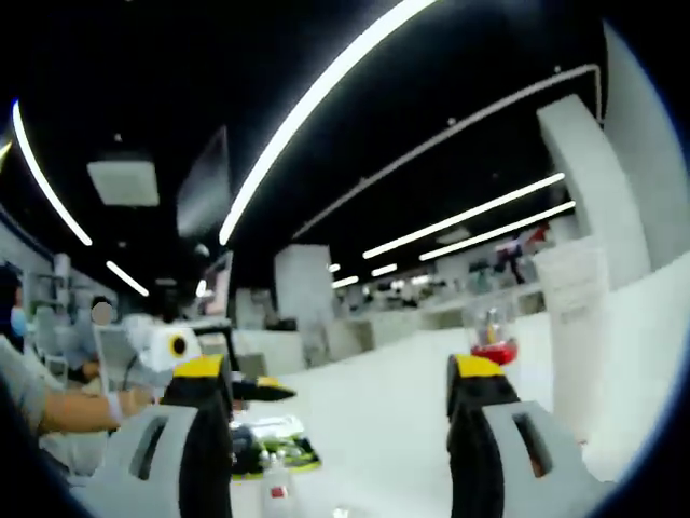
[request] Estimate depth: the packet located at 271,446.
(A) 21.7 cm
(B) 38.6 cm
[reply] A
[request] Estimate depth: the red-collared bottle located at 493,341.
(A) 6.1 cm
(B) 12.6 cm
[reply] B
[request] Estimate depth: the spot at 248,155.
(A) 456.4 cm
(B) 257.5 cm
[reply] B
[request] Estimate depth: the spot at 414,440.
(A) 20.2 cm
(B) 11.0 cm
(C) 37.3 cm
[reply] A
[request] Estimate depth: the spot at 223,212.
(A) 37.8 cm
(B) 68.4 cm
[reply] B
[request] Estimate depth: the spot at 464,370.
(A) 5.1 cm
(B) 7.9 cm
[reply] B
